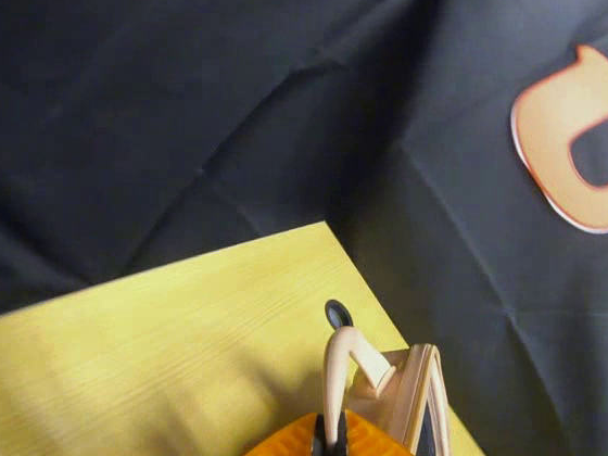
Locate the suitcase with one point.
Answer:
(415,395)

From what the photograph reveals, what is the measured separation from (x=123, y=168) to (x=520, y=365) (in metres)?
0.710

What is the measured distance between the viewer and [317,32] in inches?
16.56

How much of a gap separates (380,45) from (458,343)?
528 mm

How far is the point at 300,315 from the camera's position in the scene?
351 millimetres

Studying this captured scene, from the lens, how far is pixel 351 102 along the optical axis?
47.5 centimetres

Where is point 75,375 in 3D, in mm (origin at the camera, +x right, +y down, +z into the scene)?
(-143, 93, 157)

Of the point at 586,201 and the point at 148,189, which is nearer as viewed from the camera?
the point at 586,201

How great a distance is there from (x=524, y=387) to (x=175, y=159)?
0.693 m

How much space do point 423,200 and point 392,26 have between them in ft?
1.005

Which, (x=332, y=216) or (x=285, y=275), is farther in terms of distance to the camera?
(x=332, y=216)

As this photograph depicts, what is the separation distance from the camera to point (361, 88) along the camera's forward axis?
18.28 inches

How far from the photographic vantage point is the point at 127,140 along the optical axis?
453 millimetres

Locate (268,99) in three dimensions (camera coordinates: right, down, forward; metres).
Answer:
(-0.056, -0.218, 0.481)

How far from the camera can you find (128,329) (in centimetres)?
20.7

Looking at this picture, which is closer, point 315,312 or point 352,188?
point 315,312

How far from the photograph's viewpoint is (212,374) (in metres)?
0.230

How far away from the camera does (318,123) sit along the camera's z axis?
0.500 m
